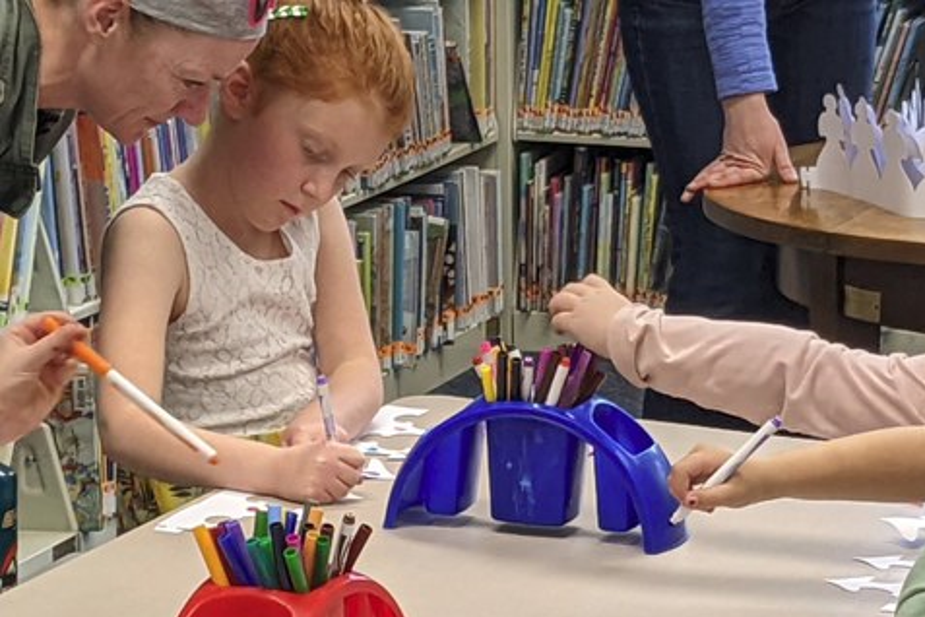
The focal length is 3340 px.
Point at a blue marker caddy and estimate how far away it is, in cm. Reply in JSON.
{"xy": [542, 468], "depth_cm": 313.8}
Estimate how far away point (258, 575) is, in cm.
265.5
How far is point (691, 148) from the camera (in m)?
4.656
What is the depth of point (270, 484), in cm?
320.3
